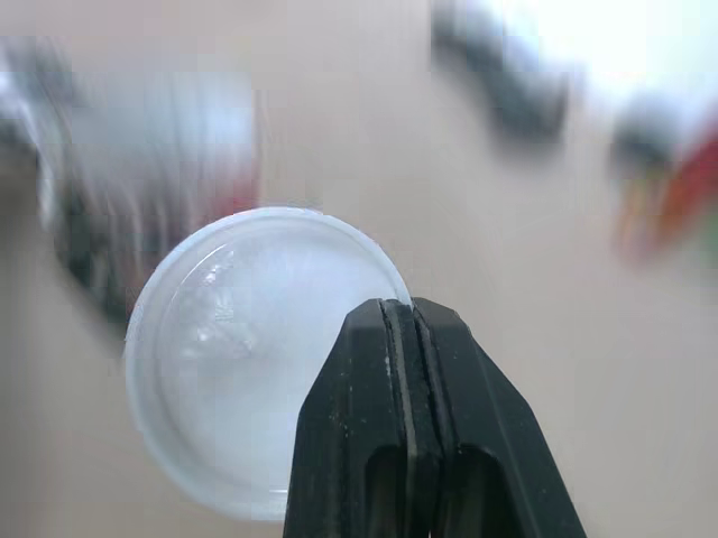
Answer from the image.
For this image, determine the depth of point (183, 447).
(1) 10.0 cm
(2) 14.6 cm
1
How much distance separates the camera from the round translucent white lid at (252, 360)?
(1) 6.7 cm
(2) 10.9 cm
2
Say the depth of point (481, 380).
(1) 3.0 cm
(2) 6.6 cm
2
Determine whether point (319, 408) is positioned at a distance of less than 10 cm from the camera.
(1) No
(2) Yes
2
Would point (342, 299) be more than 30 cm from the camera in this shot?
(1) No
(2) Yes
1
